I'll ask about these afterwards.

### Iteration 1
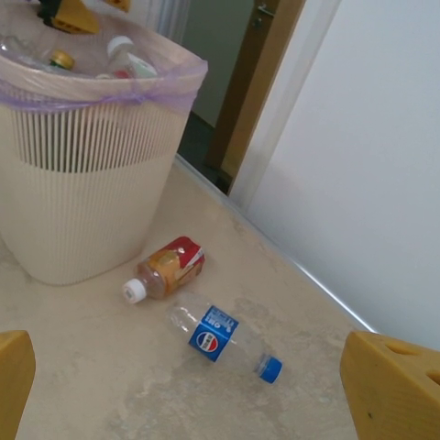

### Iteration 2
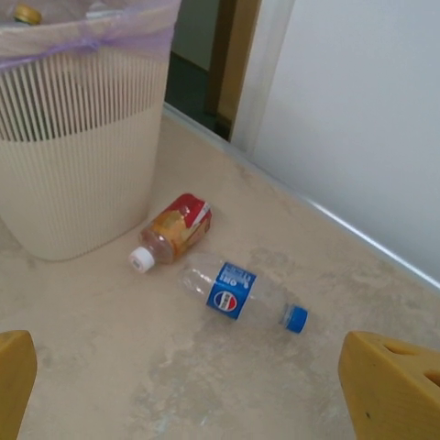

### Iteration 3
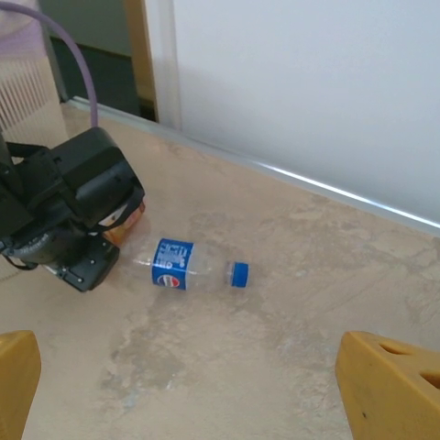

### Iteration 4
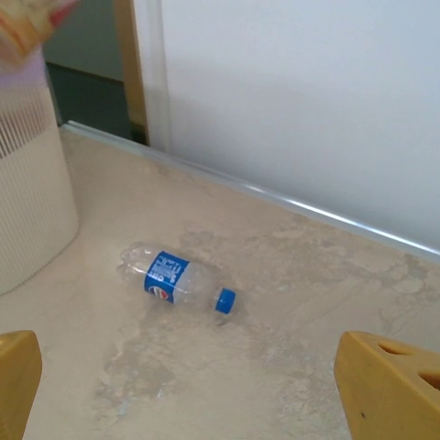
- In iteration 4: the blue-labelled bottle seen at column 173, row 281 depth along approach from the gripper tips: 30.4cm.
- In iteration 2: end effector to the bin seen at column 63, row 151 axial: 26.5cm.
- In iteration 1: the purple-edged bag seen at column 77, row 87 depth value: 30.6cm.
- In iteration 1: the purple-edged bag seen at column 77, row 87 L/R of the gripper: Left.
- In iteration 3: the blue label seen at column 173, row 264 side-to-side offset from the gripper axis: Left by 1.8cm.
